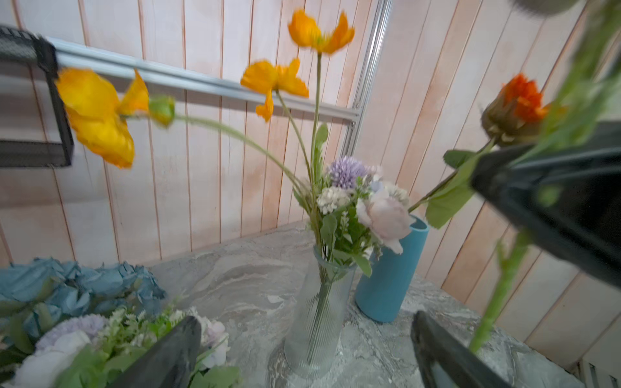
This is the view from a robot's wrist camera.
If your eyes travel up the frame, which of the orange poppies at column 97, row 111 or the blue cylindrical vase at column 391, row 279 is the final one they meet?
[A] the blue cylindrical vase
[B] the orange poppies
=> B
If a gripper meant to grasp the rightmost of the blue cylindrical vase at column 391, row 279 or the orange poppies at column 97, row 111 in the image slipped onto the other one, which did it end up grasping?
[A] the orange poppies
[B] the blue cylindrical vase
=> A
From the viewpoint of someone looking back toward the camera, is the blue cylindrical vase at column 391, row 279 right of the orange poppies at column 97, row 111?
[A] no
[B] yes
=> A
A scanner reads this picture one horizontal line at a time, beginning with the bottom line. Which of the orange poppies at column 97, row 111 or the blue cylindrical vase at column 391, row 279 does it reach first?
[A] the blue cylindrical vase
[B] the orange poppies
=> A
